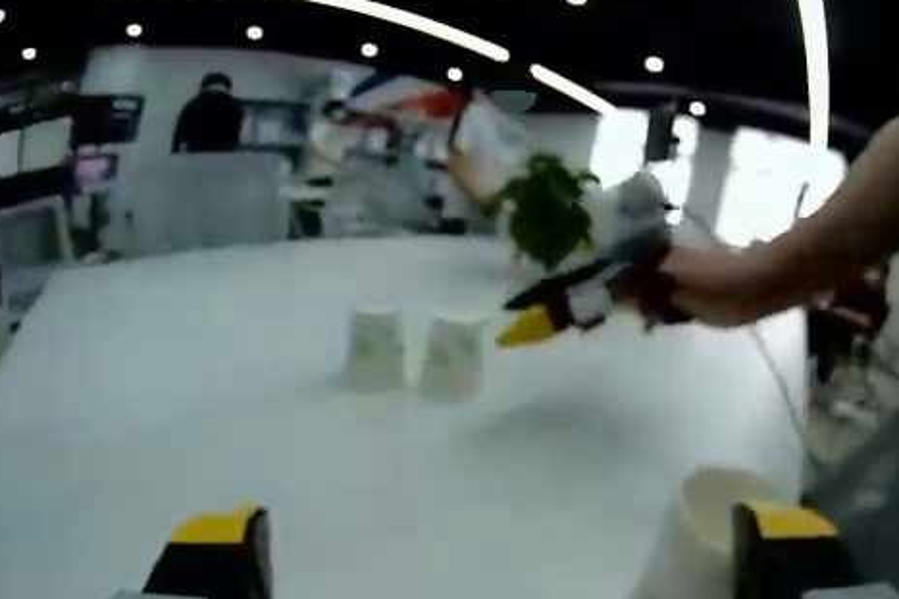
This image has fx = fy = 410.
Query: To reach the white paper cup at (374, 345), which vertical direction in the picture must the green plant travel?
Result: Down.
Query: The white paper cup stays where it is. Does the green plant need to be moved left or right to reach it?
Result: Left.
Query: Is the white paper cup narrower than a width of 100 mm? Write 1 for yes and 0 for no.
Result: 1
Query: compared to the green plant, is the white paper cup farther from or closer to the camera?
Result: Closer.
